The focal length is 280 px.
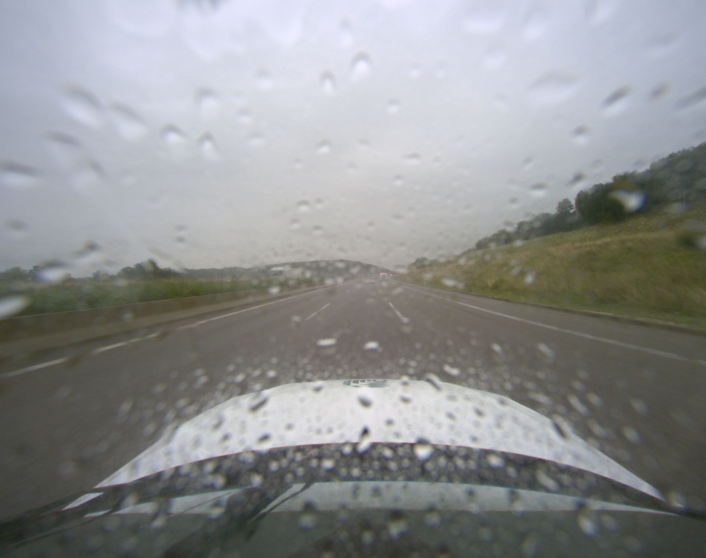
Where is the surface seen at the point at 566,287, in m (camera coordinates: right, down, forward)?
(12.83, 0.50, 16.09)

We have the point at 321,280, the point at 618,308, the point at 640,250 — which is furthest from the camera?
the point at 321,280

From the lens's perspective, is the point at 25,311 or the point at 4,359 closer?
the point at 4,359

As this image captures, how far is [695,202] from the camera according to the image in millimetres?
22184

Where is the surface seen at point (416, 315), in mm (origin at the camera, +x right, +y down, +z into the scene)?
(2414, 1362, 10294)

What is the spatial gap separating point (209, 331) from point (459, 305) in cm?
1091

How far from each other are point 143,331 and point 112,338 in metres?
0.92

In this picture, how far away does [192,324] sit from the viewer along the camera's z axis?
9.60 meters

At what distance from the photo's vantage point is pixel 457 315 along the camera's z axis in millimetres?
10237

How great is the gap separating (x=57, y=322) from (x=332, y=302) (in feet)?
37.3

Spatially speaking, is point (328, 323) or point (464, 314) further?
point (464, 314)

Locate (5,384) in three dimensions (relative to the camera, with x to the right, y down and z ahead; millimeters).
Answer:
(-5155, 1546, 4283)

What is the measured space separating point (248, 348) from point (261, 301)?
41.2 ft

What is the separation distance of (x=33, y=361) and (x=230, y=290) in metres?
10.5

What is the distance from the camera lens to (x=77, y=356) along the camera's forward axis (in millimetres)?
5885

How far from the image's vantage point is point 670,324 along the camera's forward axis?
7.47 m

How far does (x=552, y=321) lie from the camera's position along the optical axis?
860 cm

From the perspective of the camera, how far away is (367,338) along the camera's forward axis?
6756 mm

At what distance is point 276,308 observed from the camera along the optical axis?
13.8 meters

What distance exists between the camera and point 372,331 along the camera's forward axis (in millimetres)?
7631

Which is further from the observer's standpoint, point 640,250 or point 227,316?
point 640,250

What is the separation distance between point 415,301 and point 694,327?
1113 cm

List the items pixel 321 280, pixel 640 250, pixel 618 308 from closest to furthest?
1. pixel 618 308
2. pixel 640 250
3. pixel 321 280
